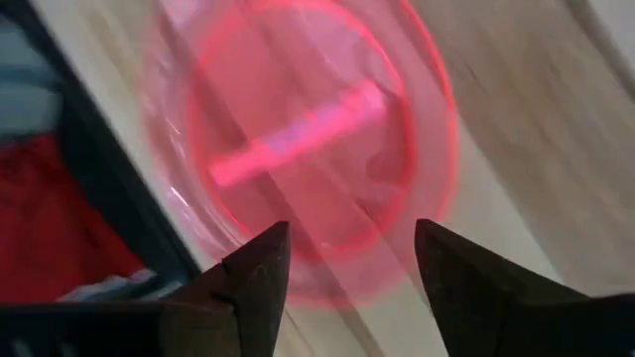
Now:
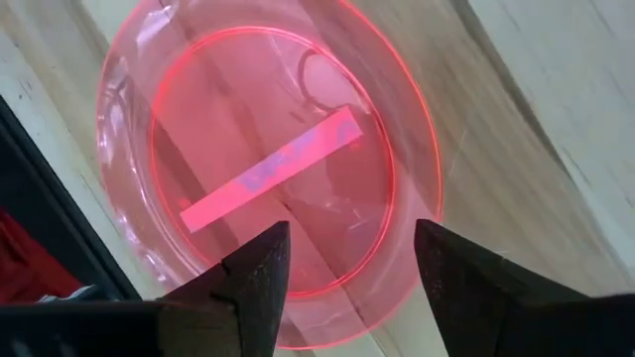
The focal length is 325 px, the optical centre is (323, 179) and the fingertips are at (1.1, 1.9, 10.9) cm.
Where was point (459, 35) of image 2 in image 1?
[563, 27]
